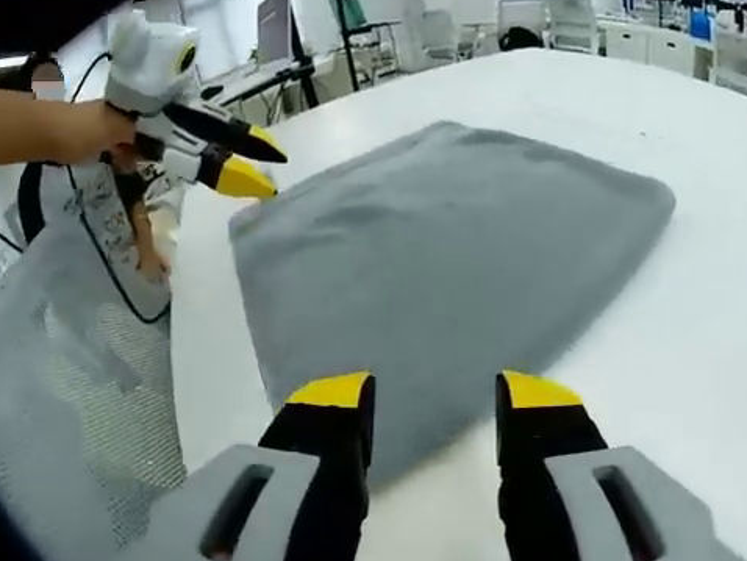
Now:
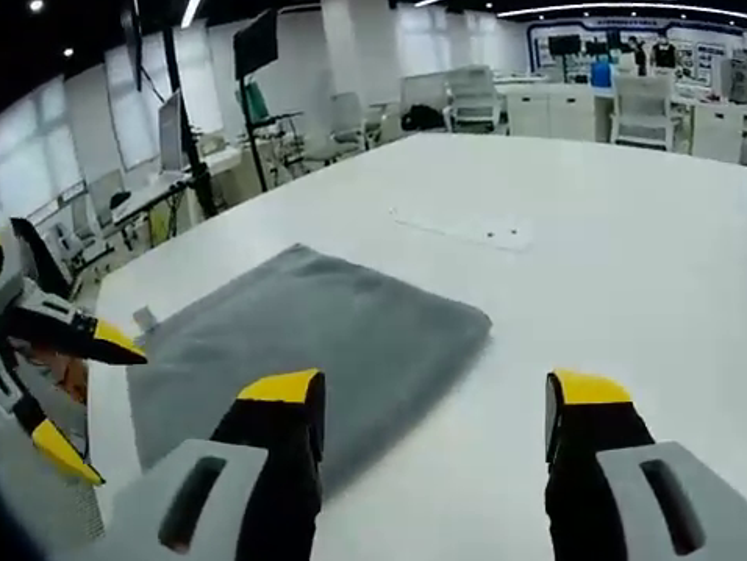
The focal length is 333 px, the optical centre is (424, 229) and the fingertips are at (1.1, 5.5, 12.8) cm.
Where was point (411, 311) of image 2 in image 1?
[597, 182]
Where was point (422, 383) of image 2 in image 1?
[626, 250]
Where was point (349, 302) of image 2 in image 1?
[522, 169]
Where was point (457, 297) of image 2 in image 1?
[642, 173]
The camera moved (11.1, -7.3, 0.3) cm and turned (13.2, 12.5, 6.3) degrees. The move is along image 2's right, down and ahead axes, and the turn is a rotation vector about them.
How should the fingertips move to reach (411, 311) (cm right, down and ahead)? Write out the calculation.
Same point in image 1: (597, 182)
Lens distortion: too large to triangulate
Depth by eye ≈ 33.4 cm
Right of the camera ≈ -1.3 cm
Down from the camera ≈ 8.4 cm
Offset = (right, down, depth) - fingertips = (-1.3, 8.4, 33.4) - (1.1, 5.5, 12.8) = (-2.4, 2.9, 20.6) cm
Is that point where the fingertips would close? no
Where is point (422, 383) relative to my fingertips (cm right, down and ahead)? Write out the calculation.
Same point in image 1: (626, 250)
Lens distortion: too large to triangulate
Depth by eye ≈ 25.0 cm
Right of the camera ≈ -0.1 cm
Down from the camera ≈ 12.5 cm
Offset = (right, down, depth) - fingertips = (-0.1, 12.5, 25.0) - (1.1, 5.5, 12.8) = (-1.2, 7.0, 12.2) cm
Is that point where the fingertips would close? no
